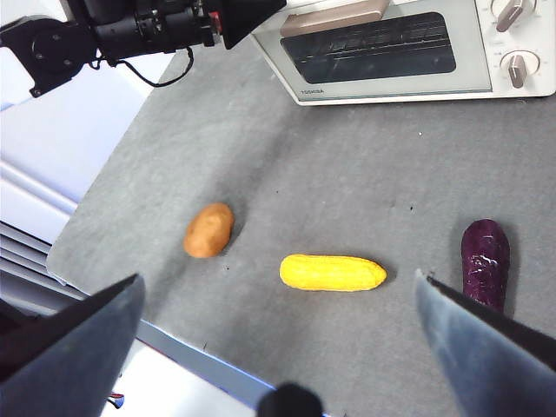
(1) If the eggplant and the corn swapped places, which one would move rightward in the picture, the corn or the eggplant?
(a) the eggplant
(b) the corn
Solution: b
(2) Making a two-panel strip of the corn and the eggplant arranged as they are in the photo, which panel goes on the right, the corn or the eggplant?
(a) the eggplant
(b) the corn
Solution: a
